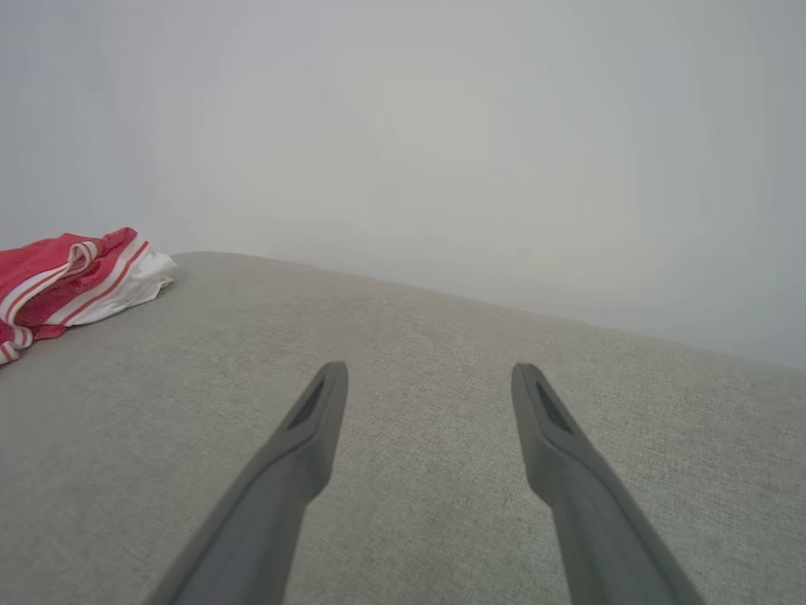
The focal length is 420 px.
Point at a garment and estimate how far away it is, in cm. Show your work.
Location: (29, 302)
Edges: (3, 250), (44, 340)
Size in pixels = sqrt((44 - 3)^2 + (340 - 250)^2) = 99 px
Real size ≈ 8.7 cm
Depth = focal length * real size / size in pixels = 420 * 8.7 / 99 = 36.9 cm
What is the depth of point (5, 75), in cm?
67.3
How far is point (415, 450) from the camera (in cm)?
22.4
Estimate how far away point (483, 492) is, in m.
0.199
